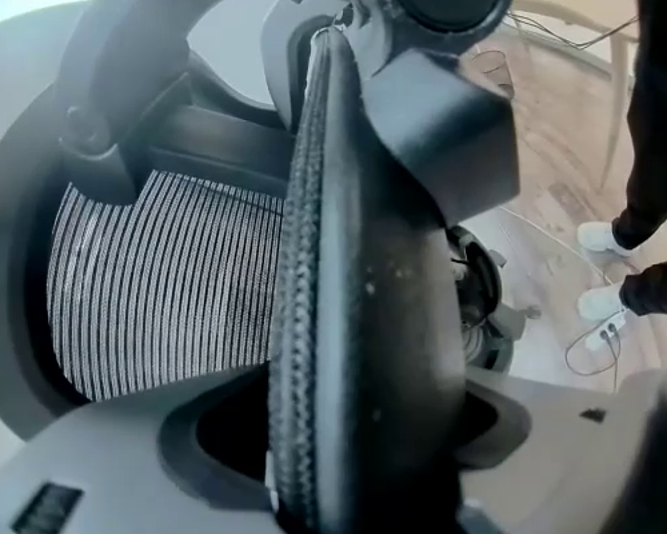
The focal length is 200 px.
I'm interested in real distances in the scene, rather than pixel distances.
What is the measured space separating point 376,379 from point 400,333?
0.053 ft

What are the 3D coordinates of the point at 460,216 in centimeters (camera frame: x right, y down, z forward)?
(6.5, -2.6, 9.0)

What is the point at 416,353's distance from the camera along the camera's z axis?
2.38 inches

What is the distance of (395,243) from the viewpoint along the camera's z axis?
2.64 inches

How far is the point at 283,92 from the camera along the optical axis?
0.127m

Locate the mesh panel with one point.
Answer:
(168, 282)

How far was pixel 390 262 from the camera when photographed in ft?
0.210

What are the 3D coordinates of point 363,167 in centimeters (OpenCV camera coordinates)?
(1.1, -3.7, 6.9)

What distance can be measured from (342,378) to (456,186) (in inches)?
3.47

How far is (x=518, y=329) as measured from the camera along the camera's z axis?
1.238 ft

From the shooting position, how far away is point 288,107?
13.9cm

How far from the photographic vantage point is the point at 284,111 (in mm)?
145

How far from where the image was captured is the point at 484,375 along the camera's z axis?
71mm

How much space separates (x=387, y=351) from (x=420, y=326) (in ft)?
0.058
